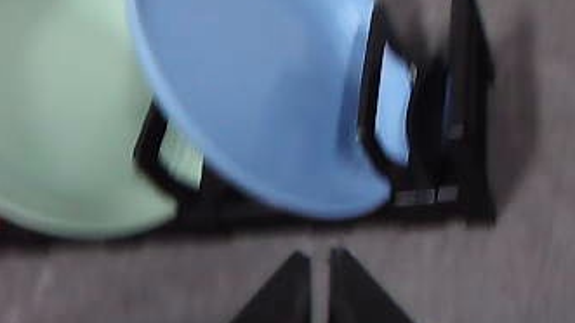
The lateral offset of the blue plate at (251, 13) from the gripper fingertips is 37 mm left.
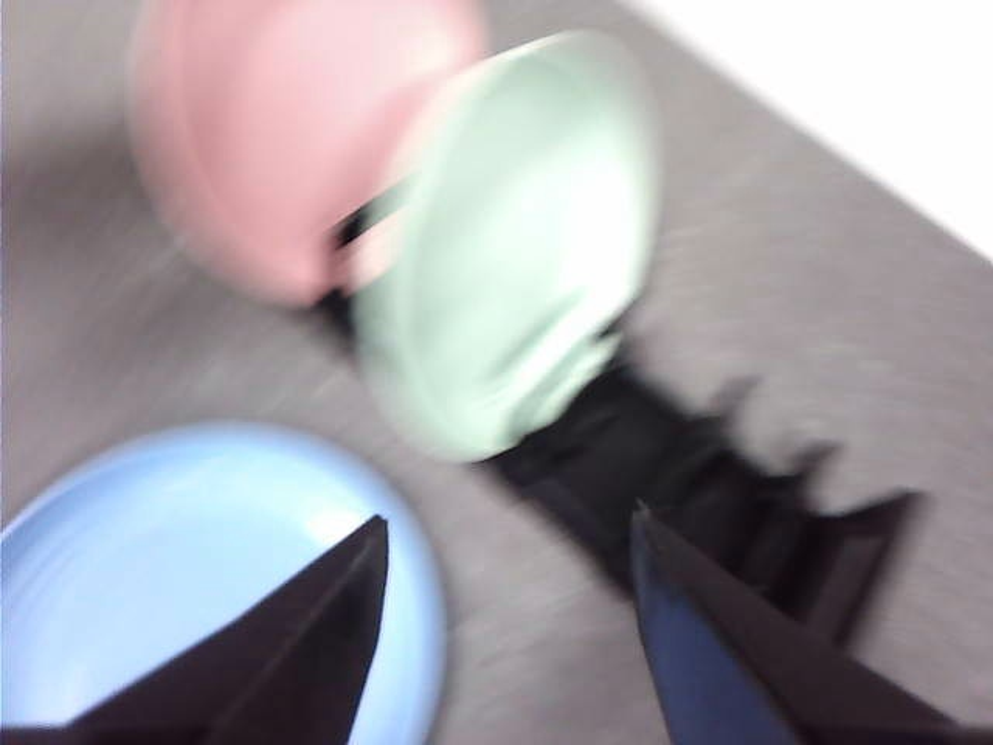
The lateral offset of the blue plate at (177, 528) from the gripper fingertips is 159 mm left.
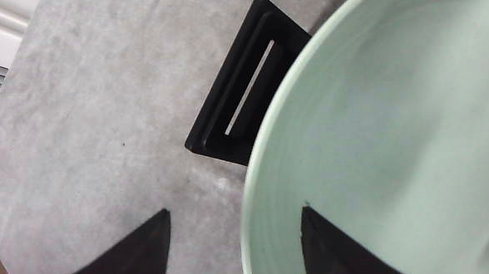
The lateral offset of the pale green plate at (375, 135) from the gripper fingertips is 57 mm right.
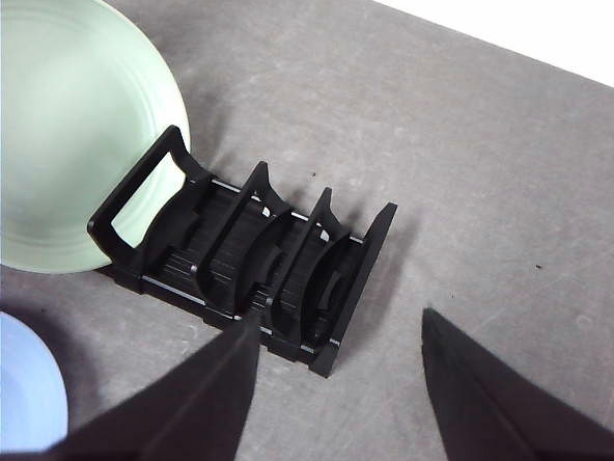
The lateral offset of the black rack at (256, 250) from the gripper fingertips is 68 mm left.
